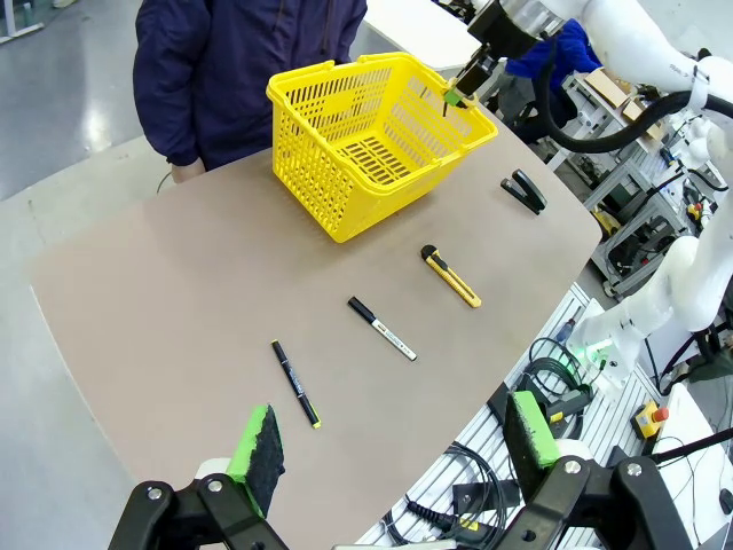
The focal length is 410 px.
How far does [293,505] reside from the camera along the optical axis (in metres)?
0.478

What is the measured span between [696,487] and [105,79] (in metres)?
3.152

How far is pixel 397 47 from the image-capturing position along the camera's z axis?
1.179m

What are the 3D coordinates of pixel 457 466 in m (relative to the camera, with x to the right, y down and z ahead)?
(0.170, 0.339, 0.760)

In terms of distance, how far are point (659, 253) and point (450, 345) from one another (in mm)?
2265

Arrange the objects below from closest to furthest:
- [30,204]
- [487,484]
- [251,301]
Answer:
[251,301] → [487,484] → [30,204]

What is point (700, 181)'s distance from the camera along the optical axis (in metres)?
2.014

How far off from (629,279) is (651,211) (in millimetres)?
468

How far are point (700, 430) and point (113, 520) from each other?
6.261 ft

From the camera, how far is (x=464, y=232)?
81.4cm

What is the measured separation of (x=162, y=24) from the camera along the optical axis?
52.1 centimetres

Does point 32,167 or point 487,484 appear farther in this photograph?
point 32,167

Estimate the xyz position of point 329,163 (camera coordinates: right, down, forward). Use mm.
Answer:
(-59, -184, 552)

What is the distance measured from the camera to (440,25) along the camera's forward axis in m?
1.397

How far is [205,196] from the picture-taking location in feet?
2.063

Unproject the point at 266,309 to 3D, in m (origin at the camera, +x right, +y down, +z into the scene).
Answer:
(-0.153, 0.020, 0.586)

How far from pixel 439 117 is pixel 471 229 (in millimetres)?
237

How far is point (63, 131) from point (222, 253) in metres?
1.746

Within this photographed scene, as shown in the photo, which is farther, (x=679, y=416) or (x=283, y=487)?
(x=679, y=416)

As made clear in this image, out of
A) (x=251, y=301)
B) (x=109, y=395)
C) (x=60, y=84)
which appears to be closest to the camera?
(x=109, y=395)

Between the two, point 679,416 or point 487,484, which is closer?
point 487,484

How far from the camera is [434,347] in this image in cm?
66.6

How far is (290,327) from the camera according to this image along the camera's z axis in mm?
588
